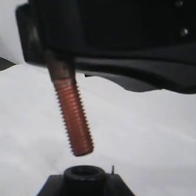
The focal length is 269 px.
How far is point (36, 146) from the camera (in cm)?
48.6
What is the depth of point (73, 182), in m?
0.105
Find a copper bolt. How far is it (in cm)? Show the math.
Position in the image: (74, 117)
Edges: (57, 57), (86, 154)
Size in the image = sqrt((86 - 57)**2 + (154 - 57)**2) = 101 px
Real size ~ 4.0 cm
Depth = focal length * real size / size in the image = 269 * 4.0 / 101 = 10.7 cm
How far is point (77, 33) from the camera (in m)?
0.101
